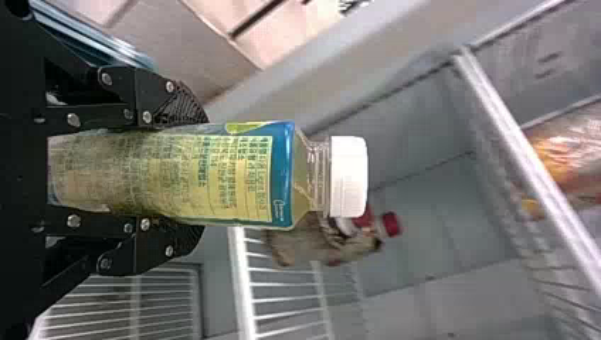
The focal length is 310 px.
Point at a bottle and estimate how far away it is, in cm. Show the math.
Position in the image: (233, 173)
Edge pixels: (207, 125), (207, 223)
Apparent size = 223 - 125 = 98 px
Actual size: about 4.7 cm
Depth = focal length * actual size / apparent size = 310 * 4.7 / 98 = 14.9 cm
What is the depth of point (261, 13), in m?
1.155
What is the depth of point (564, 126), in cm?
26.9
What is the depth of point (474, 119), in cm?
37.6
